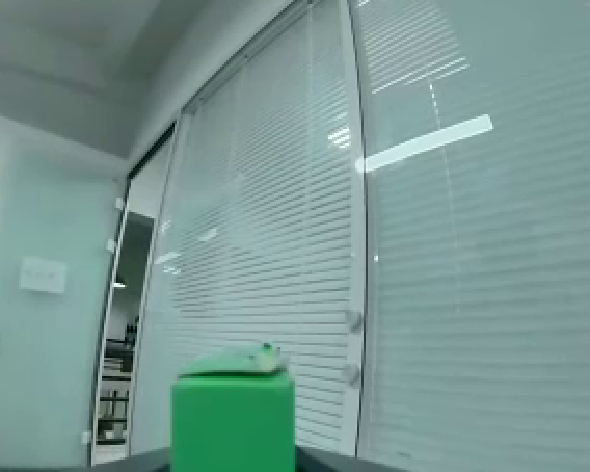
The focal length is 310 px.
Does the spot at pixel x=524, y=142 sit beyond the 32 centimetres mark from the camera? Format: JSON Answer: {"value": true}
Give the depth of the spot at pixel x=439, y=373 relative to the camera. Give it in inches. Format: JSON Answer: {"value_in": 17}
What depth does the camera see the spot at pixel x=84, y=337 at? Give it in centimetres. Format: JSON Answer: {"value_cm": 172}
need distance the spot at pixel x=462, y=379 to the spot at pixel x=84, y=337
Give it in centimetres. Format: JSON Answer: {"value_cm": 216}
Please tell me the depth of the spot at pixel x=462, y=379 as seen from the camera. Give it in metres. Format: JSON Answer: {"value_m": 0.41}
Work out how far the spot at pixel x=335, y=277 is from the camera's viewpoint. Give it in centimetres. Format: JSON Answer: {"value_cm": 64}
